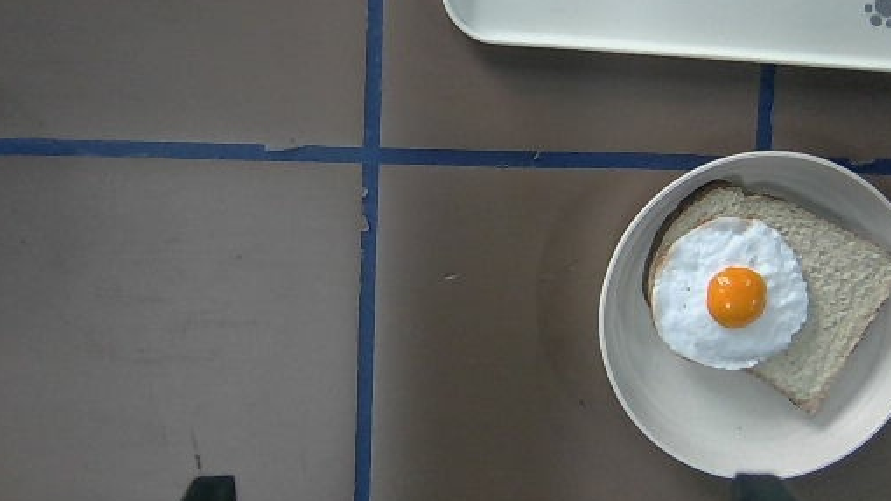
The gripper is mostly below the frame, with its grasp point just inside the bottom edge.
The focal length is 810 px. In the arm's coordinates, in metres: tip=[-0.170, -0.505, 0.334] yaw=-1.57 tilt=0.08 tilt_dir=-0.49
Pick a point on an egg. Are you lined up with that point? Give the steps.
Egg: pixel (730, 302)
Spot straight below the gripper: (419, 273)
Offset right in the image ≈ 0.179 m
Offset up in the image ≈ -0.017 m
Image right, in the arm's axes = (cos(yaw), sin(yaw)) = (cos(-1.57), sin(-1.57)) = (0.001, -1.000)
Image up, in the arm's axes = (-sin(yaw), cos(yaw)) = (1.000, 0.001)
Move = offset right × image right + offset up × image up = 0.179 × (0.001, -1.000) + (-0.017) × (1.000, 0.001) = (-0.017, -0.179) m
Target = tip + move = (-0.170, -0.505) + (-0.017, -0.179) = (-0.187, -0.684) m
Length of the move = √((-0.017)² + (-0.179)²) = 0.180 m
Lined up (within 0.02 m)? 0.180 ≥ 0.02, so no
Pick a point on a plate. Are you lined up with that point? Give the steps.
Plate: pixel (722, 421)
Spot straight below the gripper: (419, 273)
Offset right in the image ≈ 0.187 m
Offset up in the image ≈ -0.098 m
Image right, in the arm's axes = (cos(yaw), sin(yaw)) = (cos(-1.57), sin(-1.57)) = (0.001, -1.000)
Image up, in the arm's axes = (-sin(yaw), cos(yaw)) = (1.000, 0.001)
Move = offset right × image right + offset up × image up = 0.187 × (0.001, -1.000) + (-0.098) × (1.000, 0.001) = (-0.098, -0.187) m
Target = tip + move = (-0.170, -0.505) + (-0.098, -0.187) = (-0.268, -0.692) m
Length of the move = √((-0.098)² + (-0.187)²) = 0.211 m
Lined up (within 0.02 m)? 0.211 ≥ 0.02, so no
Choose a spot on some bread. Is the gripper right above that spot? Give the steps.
Bread: pixel (851, 272)
Spot straight below the gripper: (419, 273)
Offset right in the image ≈ 0.258 m
Offset up in the image ≈ -0.004 m
Image right, in the arm's axes = (cos(yaw), sin(yaw)) = (cos(-1.57), sin(-1.57)) = (0.001, -1.000)
Image up, in the arm's axes = (-sin(yaw), cos(yaw)) = (1.000, 0.001)
Move = offset right × image right + offset up × image up = 0.258 × (0.001, -1.000) + (-0.004) × (1.000, 0.001) = (-0.004, -0.258) m
Target = tip + move = (-0.170, -0.505) + (-0.004, -0.258) = (-0.174, -0.763) m
Length of the move = √((-0.004)² + (-0.258)²) = 0.258 m
Lined up (within 0.02 m)? 0.258 ≥ 0.02, so no
